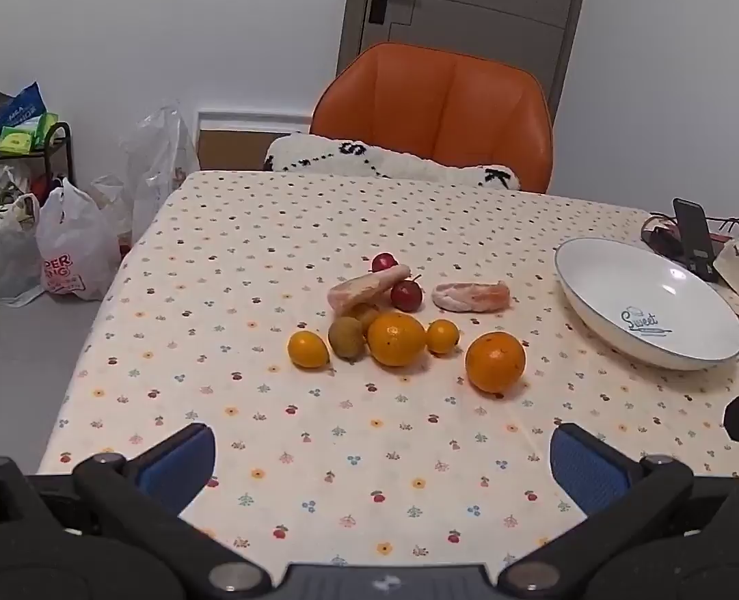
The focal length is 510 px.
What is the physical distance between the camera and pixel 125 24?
4.760ft

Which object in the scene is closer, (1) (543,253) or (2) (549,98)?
(1) (543,253)

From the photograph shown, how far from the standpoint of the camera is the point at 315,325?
14.90 inches

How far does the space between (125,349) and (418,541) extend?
230mm

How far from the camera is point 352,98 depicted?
37.47 inches

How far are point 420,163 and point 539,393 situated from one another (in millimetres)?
658

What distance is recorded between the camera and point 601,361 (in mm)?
386

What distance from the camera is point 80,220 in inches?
52.83

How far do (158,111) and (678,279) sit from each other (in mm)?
1543

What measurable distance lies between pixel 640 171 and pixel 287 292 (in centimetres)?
138.9

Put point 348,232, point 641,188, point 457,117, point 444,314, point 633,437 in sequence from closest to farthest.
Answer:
point 633,437 < point 444,314 < point 348,232 < point 457,117 < point 641,188

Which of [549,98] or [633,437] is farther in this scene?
[549,98]

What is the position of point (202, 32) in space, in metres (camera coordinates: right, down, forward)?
(-0.589, -0.931, 1.532)

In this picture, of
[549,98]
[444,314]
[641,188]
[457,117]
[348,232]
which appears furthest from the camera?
[549,98]

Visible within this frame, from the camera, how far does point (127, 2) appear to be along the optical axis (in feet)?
4.618

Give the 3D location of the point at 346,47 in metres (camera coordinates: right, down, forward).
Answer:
(-0.087, -0.890, 1.640)

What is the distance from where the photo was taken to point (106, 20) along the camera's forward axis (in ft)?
4.672

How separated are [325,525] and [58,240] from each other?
4.724ft

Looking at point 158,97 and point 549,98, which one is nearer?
point 158,97

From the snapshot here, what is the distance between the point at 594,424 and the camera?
1.066 feet

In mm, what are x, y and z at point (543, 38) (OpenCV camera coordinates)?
(663, -1012, 1696)

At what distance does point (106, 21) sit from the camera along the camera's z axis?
1.426m

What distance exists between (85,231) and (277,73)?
2.807 ft
